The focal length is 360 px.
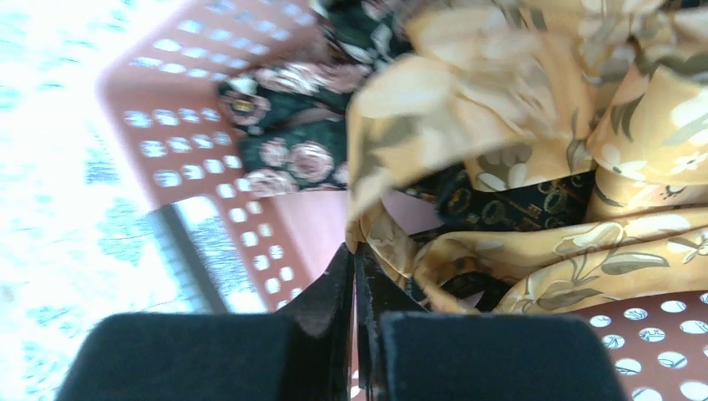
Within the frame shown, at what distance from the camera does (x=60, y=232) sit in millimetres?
306

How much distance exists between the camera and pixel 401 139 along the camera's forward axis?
0.119 metres

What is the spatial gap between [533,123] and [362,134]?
5.8 cm

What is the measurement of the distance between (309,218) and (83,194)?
0.199 meters

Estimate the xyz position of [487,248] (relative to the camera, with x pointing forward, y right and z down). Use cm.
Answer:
(16.1, 5.8, 2.0)

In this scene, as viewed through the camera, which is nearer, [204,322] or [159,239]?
[204,322]

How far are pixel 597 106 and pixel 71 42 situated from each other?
325 millimetres

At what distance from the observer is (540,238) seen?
0.149m

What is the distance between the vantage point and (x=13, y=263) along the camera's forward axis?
335 millimetres

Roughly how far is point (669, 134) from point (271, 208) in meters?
0.190

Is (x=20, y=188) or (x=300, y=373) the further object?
(x=20, y=188)

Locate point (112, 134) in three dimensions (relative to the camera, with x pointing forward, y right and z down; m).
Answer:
(0.154, -0.106, -0.030)

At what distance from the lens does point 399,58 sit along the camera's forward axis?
0.151 meters

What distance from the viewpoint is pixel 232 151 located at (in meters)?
0.208

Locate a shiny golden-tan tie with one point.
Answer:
(518, 109)

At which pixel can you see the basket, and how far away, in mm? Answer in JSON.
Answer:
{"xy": [193, 76], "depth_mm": 181}

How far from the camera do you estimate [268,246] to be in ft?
0.690

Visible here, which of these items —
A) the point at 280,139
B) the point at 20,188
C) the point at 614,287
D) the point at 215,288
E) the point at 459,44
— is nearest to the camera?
the point at 459,44

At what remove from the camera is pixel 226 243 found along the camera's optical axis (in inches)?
7.26
